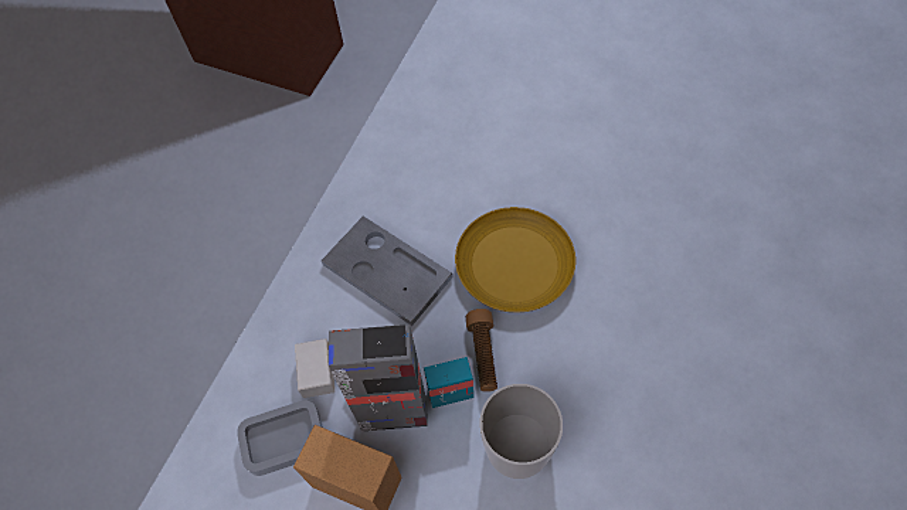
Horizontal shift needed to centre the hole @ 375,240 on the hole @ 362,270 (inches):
2
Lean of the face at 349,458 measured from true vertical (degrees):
90
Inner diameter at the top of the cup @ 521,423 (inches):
3
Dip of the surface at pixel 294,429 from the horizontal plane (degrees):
0
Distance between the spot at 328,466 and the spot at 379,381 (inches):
4
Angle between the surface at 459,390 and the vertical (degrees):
0
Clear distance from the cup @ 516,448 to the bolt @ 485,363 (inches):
1
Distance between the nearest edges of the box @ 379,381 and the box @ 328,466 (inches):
1
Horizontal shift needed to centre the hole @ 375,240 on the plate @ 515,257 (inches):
7
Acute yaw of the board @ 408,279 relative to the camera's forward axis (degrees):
49
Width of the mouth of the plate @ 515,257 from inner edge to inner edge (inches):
6
